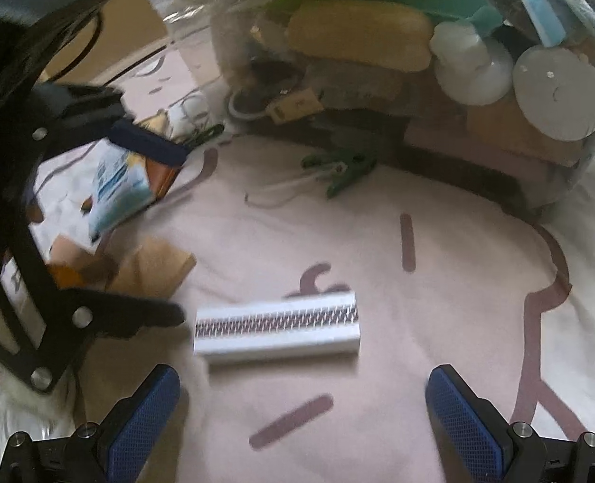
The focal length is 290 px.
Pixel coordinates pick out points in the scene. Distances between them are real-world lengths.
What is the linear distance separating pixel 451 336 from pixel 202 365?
118 millimetres

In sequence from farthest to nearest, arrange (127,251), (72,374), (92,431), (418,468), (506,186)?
(127,251) → (506,186) → (72,374) → (418,468) → (92,431)

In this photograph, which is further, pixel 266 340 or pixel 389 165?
pixel 389 165

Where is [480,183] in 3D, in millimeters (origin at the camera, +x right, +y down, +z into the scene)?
(120, -43, 165)

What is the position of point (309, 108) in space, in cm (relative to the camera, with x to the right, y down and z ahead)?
(0.8, -10.0, 20.4)

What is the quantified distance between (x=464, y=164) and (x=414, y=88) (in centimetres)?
5.8

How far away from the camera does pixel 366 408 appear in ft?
0.33

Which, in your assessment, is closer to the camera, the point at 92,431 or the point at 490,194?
the point at 92,431

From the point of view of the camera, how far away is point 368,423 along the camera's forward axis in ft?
0.32

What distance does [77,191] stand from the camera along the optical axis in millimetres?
265

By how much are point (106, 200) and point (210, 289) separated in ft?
0.49

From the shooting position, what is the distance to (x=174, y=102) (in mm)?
367

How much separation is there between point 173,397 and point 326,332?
0.219ft

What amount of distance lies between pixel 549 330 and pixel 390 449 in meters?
0.11

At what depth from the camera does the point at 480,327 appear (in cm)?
11.6

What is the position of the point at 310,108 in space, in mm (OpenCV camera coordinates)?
(9, -100, 203)

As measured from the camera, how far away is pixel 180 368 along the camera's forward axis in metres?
0.12

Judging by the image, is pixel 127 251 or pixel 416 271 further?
pixel 127 251

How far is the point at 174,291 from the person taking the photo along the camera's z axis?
15.3 cm

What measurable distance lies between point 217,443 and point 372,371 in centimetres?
7.4

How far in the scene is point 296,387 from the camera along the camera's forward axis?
0.11 metres

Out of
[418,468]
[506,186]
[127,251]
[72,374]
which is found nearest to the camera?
[418,468]

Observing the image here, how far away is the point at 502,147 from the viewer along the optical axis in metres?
0.14
